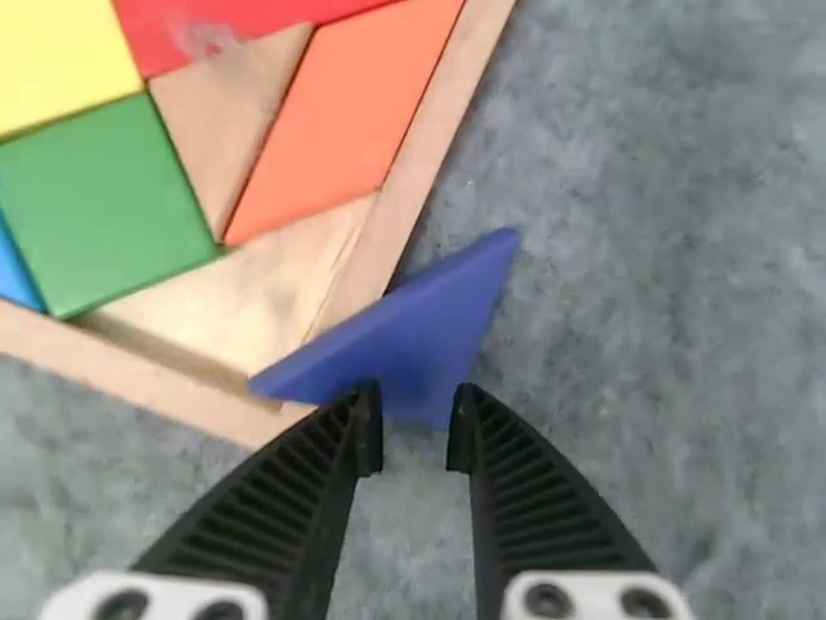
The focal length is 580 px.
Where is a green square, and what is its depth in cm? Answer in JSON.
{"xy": [97, 199], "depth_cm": 11.9}
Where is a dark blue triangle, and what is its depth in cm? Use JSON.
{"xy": [400, 328], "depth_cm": 12.8}
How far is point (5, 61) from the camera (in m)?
0.114
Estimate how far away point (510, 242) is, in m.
0.134
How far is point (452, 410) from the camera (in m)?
0.128
